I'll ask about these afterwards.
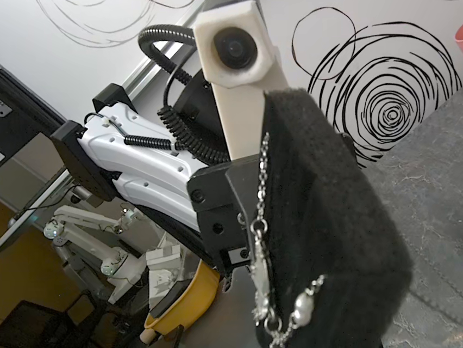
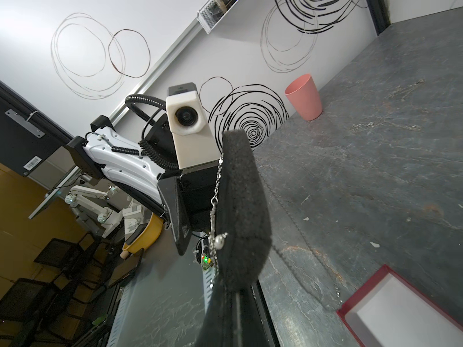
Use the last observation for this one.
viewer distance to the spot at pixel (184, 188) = 21 centimeters
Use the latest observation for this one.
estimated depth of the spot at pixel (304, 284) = 31 centimeters
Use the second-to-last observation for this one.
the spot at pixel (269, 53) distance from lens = 19 centimeters
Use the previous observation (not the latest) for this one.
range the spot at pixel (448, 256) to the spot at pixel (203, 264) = 55 centimeters
